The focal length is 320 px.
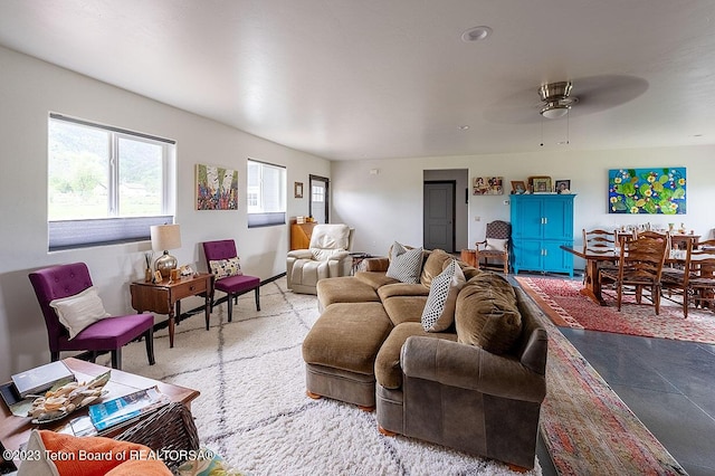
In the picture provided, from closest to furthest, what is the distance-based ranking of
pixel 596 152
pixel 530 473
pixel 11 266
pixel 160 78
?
pixel 530 473 → pixel 11 266 → pixel 160 78 → pixel 596 152

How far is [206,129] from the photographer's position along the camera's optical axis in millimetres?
4195

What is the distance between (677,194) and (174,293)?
329 inches

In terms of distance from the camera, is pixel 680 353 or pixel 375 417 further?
pixel 680 353

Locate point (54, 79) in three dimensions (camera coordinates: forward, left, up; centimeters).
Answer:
(261, 250, 130)

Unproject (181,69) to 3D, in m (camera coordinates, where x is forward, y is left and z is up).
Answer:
(2.71, 1.50, 1.43)

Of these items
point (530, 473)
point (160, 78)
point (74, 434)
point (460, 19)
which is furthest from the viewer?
point (160, 78)

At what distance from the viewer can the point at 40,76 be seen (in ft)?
8.29

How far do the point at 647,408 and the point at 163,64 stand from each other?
440 cm

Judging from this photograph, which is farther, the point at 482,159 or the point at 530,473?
the point at 482,159

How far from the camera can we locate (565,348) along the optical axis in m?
3.06

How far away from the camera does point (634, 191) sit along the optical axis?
6.12 m

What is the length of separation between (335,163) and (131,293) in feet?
19.0

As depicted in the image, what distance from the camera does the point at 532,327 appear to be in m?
1.71

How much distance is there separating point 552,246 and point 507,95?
4.08m

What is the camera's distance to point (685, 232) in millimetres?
5805

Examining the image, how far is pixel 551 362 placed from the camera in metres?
2.76

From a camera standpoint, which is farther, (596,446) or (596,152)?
(596,152)

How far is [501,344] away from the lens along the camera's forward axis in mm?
1647

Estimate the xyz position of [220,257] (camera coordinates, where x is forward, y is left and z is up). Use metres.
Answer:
(4.11, 1.77, -0.25)

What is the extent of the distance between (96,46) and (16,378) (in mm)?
2223

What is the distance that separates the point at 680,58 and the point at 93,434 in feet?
14.4

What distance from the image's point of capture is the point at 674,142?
5.62 metres
